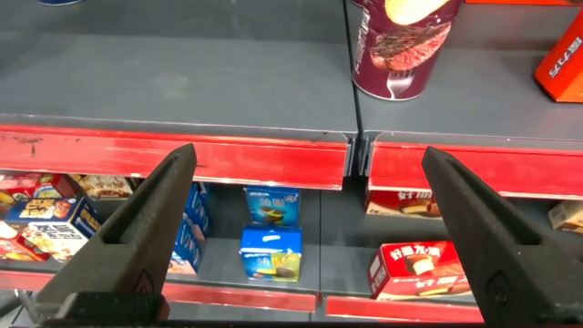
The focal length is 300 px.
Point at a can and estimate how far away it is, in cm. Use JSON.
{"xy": [405, 25], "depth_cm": 20.2}
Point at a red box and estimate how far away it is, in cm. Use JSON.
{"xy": [415, 270], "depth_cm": 44.9}
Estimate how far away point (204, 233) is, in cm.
57.7
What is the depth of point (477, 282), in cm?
8.8
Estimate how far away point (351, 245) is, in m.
0.584
